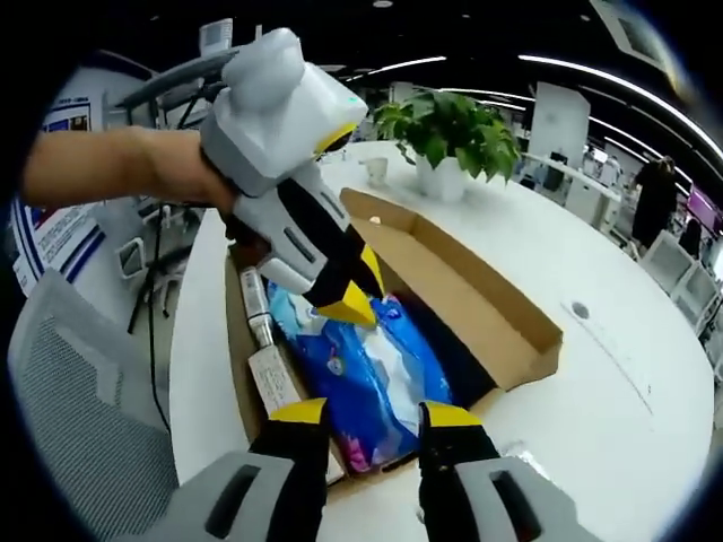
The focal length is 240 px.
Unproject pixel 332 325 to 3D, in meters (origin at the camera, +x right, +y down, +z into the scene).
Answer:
(-0.030, 0.028, 0.179)

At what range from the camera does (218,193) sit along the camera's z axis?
0.103 m

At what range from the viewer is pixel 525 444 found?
162mm

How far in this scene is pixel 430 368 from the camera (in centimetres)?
15.9

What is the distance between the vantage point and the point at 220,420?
0.183 meters

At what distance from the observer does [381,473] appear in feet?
0.520

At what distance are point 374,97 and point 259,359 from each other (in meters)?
6.644

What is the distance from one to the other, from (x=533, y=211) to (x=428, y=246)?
0.505 metres

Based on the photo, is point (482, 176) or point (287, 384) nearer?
point (287, 384)

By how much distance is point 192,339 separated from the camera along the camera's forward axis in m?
0.256

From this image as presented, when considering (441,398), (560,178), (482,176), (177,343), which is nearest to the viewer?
(441,398)

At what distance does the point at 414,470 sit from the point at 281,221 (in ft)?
0.704

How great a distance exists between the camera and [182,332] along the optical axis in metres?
0.263

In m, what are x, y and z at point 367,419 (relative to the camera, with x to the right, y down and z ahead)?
(-0.003, 0.089, 0.146)

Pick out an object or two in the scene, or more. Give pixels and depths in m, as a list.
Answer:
- potted plant (452, 133): 0.423 m
- shoe box (497, 311): 0.274 m
- white tube (258, 307): 0.250 m

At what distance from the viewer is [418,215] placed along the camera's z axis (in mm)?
385

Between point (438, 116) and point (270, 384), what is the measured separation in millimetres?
546

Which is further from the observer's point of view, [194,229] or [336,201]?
[194,229]
